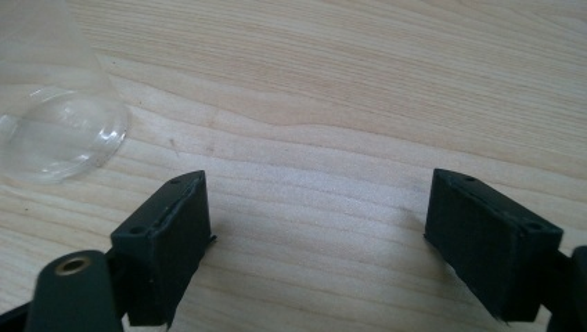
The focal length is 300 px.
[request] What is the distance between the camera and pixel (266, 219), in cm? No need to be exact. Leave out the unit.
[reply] 11
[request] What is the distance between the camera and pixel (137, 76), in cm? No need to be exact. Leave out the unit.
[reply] 14
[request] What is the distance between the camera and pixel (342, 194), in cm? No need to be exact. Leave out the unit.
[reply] 11
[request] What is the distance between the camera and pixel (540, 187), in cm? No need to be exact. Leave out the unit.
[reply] 11
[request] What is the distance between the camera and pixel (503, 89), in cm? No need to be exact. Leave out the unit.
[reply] 14
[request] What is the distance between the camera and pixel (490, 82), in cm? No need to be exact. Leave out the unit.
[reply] 14
